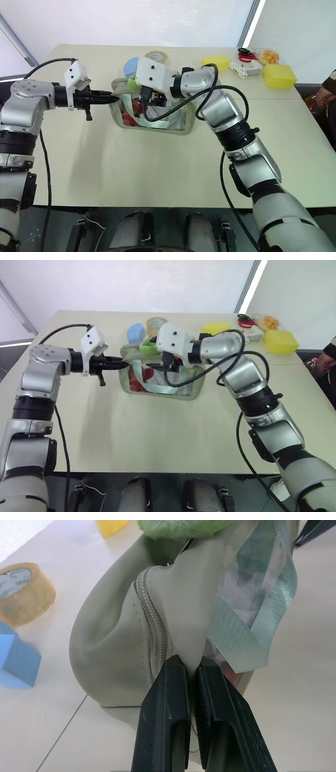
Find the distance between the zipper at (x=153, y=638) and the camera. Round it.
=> 4 inches
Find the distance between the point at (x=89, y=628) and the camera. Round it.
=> 4 inches
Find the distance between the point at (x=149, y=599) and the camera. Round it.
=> 4 inches
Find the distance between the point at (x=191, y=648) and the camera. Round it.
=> 3 inches
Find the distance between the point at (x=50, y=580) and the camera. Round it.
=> 15 inches
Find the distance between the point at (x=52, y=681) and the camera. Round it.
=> 10 inches
